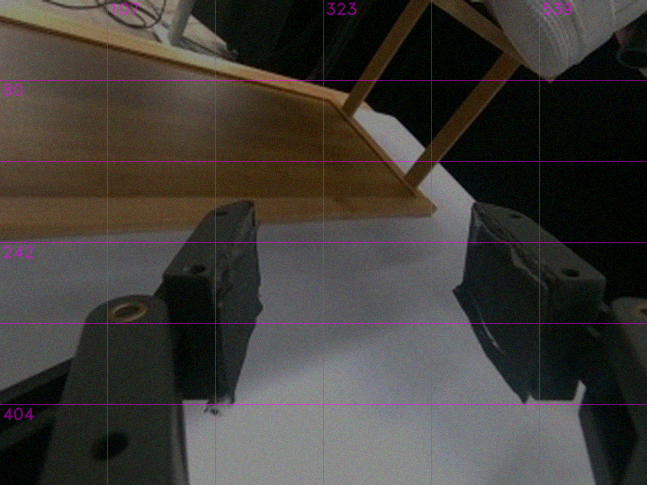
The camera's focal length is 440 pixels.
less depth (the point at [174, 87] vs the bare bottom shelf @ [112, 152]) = the bare bottom shelf @ [112, 152]
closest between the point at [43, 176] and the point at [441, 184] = the point at [43, 176]
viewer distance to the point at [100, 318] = 7 cm
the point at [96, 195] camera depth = 26 cm
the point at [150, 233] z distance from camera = 27 cm
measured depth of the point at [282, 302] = 28 cm
